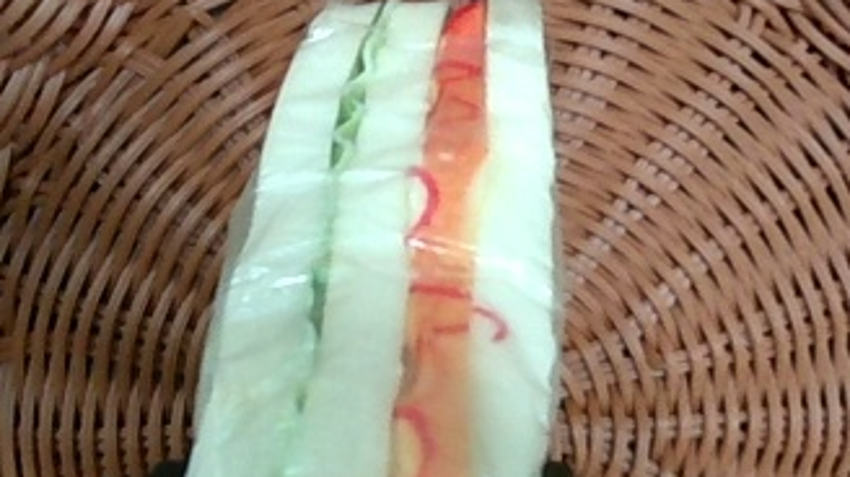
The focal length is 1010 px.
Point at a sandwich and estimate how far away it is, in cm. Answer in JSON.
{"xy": [387, 330], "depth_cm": 14.1}
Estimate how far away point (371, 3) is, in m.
0.211
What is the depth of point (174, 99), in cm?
21.9
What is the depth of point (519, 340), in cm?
14.5
